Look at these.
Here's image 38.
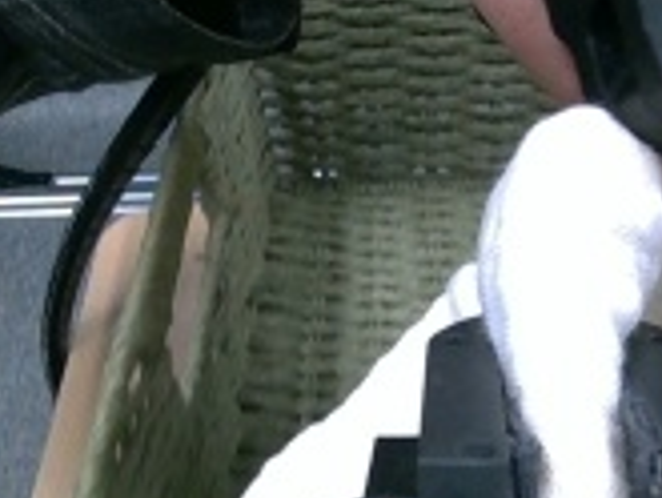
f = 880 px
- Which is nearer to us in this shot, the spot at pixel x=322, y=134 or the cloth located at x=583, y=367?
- the cloth located at x=583, y=367
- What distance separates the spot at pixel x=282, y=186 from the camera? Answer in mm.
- ~431 millimetres
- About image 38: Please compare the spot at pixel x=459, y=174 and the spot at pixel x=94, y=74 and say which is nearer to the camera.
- the spot at pixel x=94, y=74
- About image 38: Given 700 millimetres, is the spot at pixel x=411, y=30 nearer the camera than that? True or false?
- true
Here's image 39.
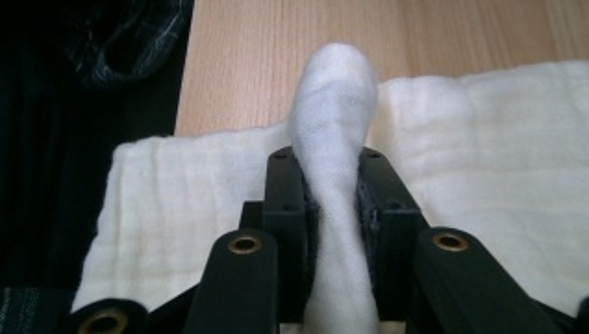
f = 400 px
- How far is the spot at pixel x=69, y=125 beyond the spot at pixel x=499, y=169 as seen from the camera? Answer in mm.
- ~97 millimetres
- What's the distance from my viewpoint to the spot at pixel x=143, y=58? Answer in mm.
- ~227 millimetres
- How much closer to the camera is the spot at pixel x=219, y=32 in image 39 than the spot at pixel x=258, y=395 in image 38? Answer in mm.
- 193 millimetres
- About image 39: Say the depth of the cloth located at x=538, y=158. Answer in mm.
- ~116 millimetres
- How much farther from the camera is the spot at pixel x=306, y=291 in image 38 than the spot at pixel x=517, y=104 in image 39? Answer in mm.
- 264 millimetres
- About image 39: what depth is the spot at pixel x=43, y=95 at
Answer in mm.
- ~209 millimetres
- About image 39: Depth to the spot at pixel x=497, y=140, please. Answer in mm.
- ~120 millimetres
